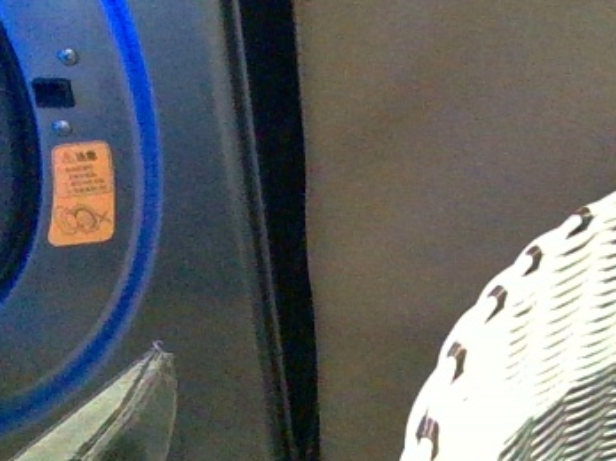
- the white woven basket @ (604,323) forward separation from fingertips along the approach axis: 19 centimetres
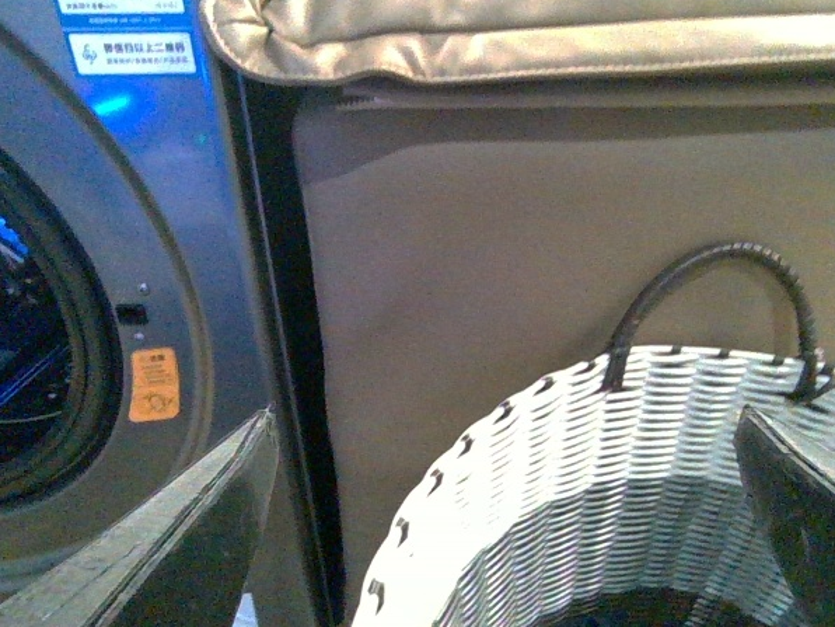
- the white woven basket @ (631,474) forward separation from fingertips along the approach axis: 22 centimetres
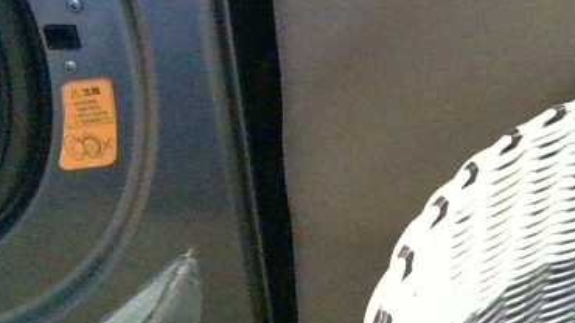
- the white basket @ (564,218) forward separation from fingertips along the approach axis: 21 centimetres
